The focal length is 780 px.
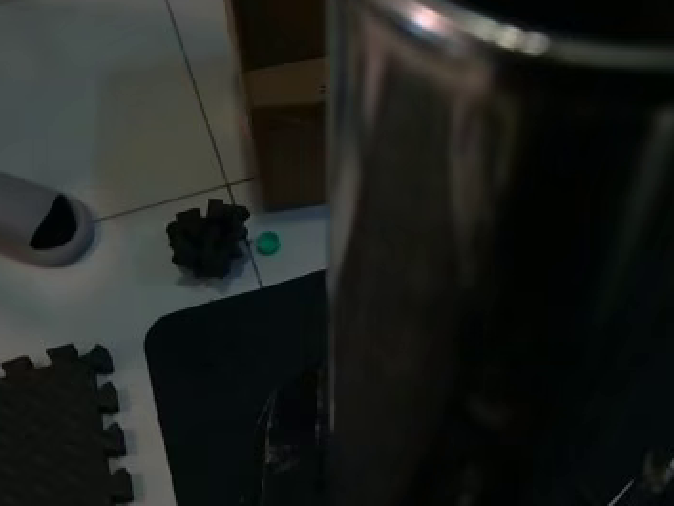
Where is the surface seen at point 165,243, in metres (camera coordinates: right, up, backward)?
(-0.201, 0.010, -0.908)

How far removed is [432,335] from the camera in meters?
0.054

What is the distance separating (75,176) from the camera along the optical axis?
0.985m

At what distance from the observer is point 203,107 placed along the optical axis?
1051mm

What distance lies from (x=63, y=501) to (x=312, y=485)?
0.718m

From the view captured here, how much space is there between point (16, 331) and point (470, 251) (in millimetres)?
878

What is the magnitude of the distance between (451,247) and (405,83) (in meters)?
0.011

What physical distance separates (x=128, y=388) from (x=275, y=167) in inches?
11.45

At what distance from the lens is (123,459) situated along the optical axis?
0.744 metres

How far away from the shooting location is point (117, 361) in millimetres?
813

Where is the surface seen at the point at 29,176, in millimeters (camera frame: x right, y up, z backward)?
(-394, 98, -990)

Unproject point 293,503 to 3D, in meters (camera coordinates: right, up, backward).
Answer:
(-0.004, -0.023, -0.068)

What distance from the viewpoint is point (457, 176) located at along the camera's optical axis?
46mm

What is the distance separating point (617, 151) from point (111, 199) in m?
0.962

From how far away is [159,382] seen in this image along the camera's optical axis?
0.789 metres

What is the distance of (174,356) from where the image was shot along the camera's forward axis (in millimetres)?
807

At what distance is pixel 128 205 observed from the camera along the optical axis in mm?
950
